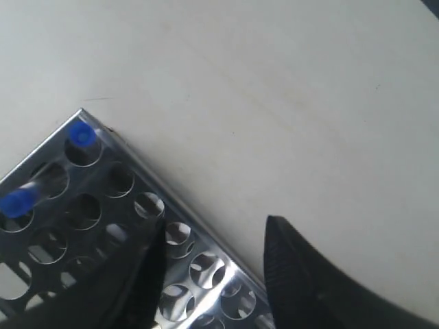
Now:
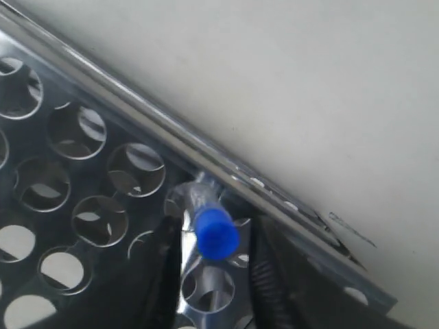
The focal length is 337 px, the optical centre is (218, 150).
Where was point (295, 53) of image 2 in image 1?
[316, 217]
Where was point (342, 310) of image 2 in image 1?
on the gripper
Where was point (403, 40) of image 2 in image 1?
[387, 219]
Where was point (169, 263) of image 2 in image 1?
on the gripper
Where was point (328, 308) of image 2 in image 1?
on the gripper
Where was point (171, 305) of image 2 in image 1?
on the gripper
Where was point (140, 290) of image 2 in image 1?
on the gripper
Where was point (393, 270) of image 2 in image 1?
out of view
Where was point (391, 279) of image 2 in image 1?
out of view
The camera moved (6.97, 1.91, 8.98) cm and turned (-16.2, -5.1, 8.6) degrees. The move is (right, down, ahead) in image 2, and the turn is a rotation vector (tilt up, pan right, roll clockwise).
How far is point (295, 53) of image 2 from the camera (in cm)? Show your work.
Match in image 1: (316, 217)
Lens distortion: small
Corrected for the turn = (316, 217) rotated by (16.2, 5.1, -8.6) degrees = (350, 104)
Shift in x = 350 - 295 = 55 px
Pixels from centre = 350 - 218 = 132 px
Depth = (focal length * move right - pixels from centre * move ahead) / shift = (337 * 6.97 - 132 * 8.98) / 55 = (2348.89 - 1185.36) / 55 = 1163.53 / 55 = 21.2 cm
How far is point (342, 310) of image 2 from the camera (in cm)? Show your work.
Match in image 1: it moves with the camera, so can't triangulate
Depth by eye ≈ 6.5 cm
